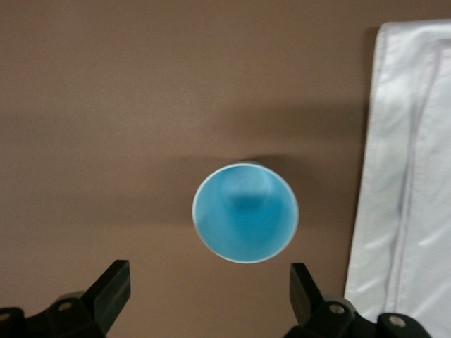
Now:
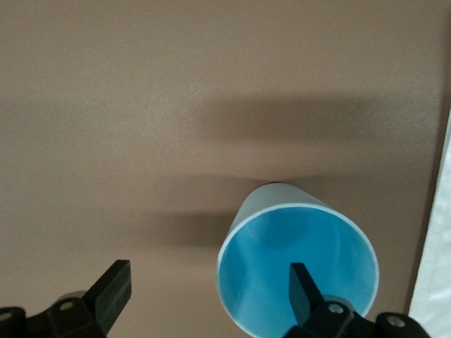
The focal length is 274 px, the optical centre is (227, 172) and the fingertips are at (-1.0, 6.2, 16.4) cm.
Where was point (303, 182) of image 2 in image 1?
[265, 160]
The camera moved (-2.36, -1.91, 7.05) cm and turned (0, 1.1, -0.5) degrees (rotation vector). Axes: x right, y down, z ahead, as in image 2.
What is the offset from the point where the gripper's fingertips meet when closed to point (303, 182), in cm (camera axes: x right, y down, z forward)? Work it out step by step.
In image 1: (265, 160)
Lens distortion: small
Corrected for the turn = (265, 160) rotated by (0, -1.1, 0.5) degrees = (260, 160)
Parallax in x = 260 - 303 = -43 px
Pixels from centre = 260 - 227 = 33 px
Depth = (focal length * move right - pixels from centre * move ahead) / parallax = (274 * (-2.36) - 33 * 7.05) / (-43) = (-646.64 - 232.65) / (-43) = -879.29 / (-43) = 20.4 cm
Right of the camera = (x - centre x) * depth / focal length = (303 - 227) * 20.4 / 274 = 5.7 cm
Down from the camera = (y - centre y) * depth / focal length = (182 - 172) * 20.4 / 274 = 0.7 cm
From the fingertips = (right, down, depth) - fingertips = (5.7, 0.7, 20.4) - (-1.0, 6.2, 16.4) = (6.7, -5.5, 4.0) cm
Would the fingertips close on that exact spot? no
